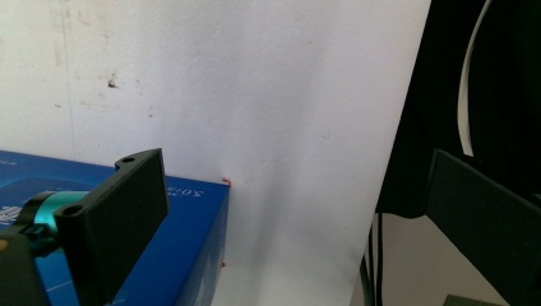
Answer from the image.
### The spot at 65,153 is how far from the spot at 509,233? (in m) Just the number.
0.329

### Compared with the spot at 79,158, is the spot at 509,233 farther from the camera? Yes or no?
No.

### The spot at 482,149 or the spot at 65,153: which one is nearer the camera?
spot at 65,153

### How far would I have to move to get from the spot at 482,149 to the spot at 361,270 in a straight line? (in m) Just the number.
0.200

### Estimate the distance that separates the spot at 82,293 and the spot at 323,97. (in m) Just the number.
0.216

### Which is at a greater distance from the camera, the spot at 323,97 or the spot at 361,270?
spot at 361,270

### What's the camera depth reading for the spot at 82,293? (in m) Just the number.
0.064

